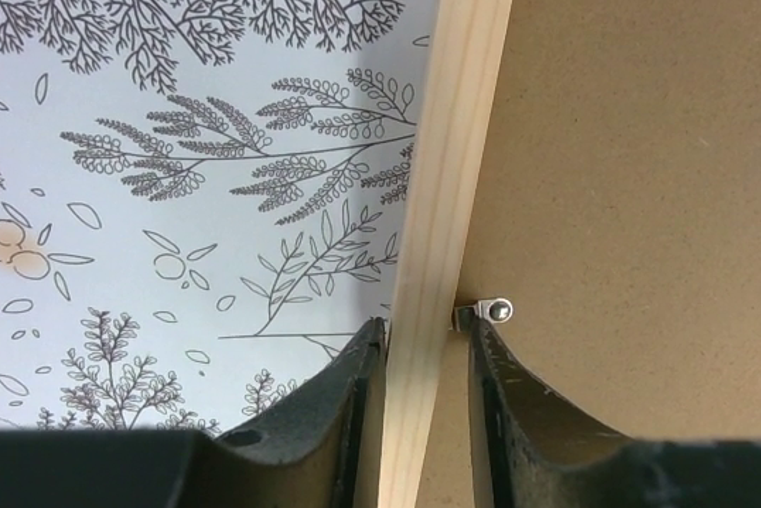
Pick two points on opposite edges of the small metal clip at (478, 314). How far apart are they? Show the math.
Physical size ≈ 1.8 cm
Edge pixels: (451, 321), (512, 306)
Size in the image = √((512 − 451)² + (321 − 306)²) = 63 px
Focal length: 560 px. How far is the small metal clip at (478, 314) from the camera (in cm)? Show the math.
Depth = focal length × physical size / size in the image = 560 × 1.8 / 63 = 16.0 cm
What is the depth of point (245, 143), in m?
0.14
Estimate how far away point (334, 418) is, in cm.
8.2
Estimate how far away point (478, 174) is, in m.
0.14
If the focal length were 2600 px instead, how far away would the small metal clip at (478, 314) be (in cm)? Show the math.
Depth = focal length × physical size / size in the image = 2600 × 1.8 / 63 = 74.3 cm
